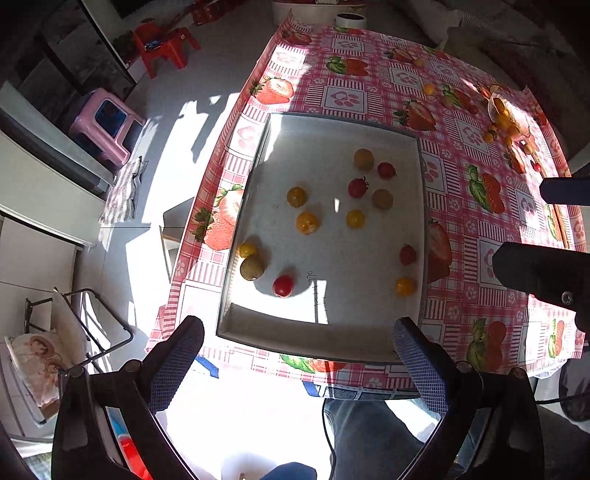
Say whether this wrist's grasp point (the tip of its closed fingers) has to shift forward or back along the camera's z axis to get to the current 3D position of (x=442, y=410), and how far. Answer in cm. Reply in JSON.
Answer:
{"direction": "back", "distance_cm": 7.7}

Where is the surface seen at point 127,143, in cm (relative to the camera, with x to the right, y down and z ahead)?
(-105.9, -67.7, 100.2)

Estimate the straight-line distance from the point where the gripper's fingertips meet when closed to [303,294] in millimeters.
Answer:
119

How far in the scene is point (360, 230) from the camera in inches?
10.27

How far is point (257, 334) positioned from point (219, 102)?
1323mm

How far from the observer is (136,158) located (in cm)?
101.1

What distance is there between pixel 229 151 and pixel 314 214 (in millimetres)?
143

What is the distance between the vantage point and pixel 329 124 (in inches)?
10.93

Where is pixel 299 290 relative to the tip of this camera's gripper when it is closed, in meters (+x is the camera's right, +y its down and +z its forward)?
(0.002, 0.007, 0.119)

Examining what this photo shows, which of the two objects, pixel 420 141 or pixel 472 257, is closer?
pixel 472 257

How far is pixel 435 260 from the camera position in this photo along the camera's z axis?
0.25m

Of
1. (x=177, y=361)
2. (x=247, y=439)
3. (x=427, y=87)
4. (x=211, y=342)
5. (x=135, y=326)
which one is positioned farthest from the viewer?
(x=135, y=326)

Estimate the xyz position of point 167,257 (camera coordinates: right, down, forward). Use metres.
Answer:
(-0.498, 0.021, 0.776)

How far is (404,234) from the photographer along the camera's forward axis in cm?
25.7

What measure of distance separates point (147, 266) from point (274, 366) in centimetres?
86.7

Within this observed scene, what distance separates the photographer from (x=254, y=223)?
0.27 metres

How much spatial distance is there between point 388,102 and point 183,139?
109.3cm

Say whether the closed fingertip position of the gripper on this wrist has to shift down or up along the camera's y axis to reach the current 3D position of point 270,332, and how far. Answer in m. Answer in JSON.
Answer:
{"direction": "down", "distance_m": 0.054}

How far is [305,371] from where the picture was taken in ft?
0.76

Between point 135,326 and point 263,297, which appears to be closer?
point 263,297

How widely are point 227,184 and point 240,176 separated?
0.073 feet

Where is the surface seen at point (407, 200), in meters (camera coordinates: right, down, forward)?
(0.144, -0.068, 0.267)

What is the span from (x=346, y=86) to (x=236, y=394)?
3.319 feet

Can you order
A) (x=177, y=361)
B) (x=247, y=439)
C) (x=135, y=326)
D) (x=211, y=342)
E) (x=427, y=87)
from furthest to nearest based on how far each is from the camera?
(x=135, y=326) > (x=247, y=439) > (x=427, y=87) > (x=211, y=342) > (x=177, y=361)

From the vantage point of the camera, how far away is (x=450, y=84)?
0.33 m

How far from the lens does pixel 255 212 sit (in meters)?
0.27

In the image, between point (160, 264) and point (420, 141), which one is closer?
point (420, 141)
